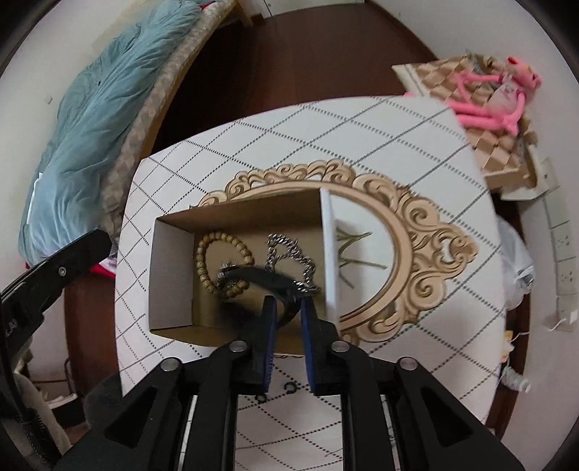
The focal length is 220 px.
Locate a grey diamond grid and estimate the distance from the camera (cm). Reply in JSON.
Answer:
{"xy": [325, 137], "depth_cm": 24.4}

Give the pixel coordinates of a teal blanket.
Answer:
[108,119]

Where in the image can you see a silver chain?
(286, 246)

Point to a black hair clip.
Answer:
(260, 275)

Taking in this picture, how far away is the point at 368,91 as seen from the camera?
75.1 cm

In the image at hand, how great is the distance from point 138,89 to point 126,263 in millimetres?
508

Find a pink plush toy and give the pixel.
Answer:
[495, 98]

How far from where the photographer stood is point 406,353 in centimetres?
17.4

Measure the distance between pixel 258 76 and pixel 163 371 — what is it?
4.321 feet

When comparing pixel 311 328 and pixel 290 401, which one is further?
pixel 290 401

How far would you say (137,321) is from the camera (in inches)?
10.93

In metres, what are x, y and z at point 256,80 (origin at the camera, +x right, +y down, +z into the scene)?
(-0.170, -0.891, 0.950)

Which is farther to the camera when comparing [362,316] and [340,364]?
[362,316]

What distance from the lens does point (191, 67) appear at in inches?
48.89

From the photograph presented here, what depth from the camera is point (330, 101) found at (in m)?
0.254

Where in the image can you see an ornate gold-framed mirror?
(427,232)

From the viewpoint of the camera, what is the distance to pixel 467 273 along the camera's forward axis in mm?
169

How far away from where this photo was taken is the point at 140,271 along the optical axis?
292 mm

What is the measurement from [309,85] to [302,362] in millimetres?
1075

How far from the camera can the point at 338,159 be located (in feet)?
0.768

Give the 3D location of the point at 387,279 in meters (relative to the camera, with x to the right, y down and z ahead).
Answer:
(0.094, 0.031, 0.195)

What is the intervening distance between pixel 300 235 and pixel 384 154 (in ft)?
0.439

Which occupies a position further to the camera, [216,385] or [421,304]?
[421,304]
